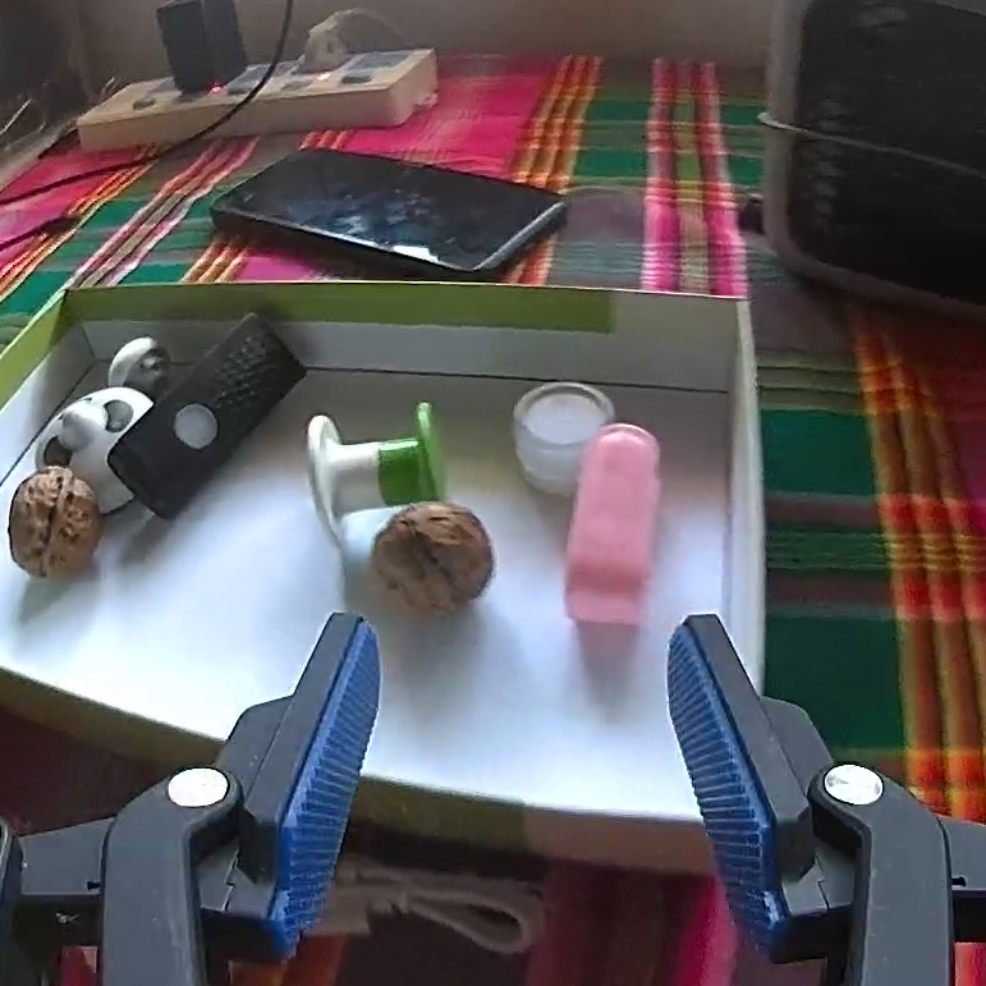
Going to the walnut at (432, 551) after the pink tube at (610, 546), would the gripper head right or left?
[A] right
[B] left
[B]
Viewed upside down, would the pink tube at (610, 546) look higher in the photo than the black phone at (440, 223)?
[A] no
[B] yes
[B]
Moving straight at a fixed speed, which of the black remote at (191, 430) or the black phone at (440, 223) would take the camera more seconds to touch?
[A] the black remote
[B] the black phone
[B]
Suppose the image is mirrored top-to-bottom; is the black phone at (440, 223) then positioned lower in it than the walnut at (432, 551)?
[A] no
[B] yes
[B]
Were the walnut at (432, 551) and the pink tube at (610, 546) swapped, would the camera then see the walnut at (432, 551) to the left or right of the pink tube at (610, 546)?
[A] right
[B] left
[A]
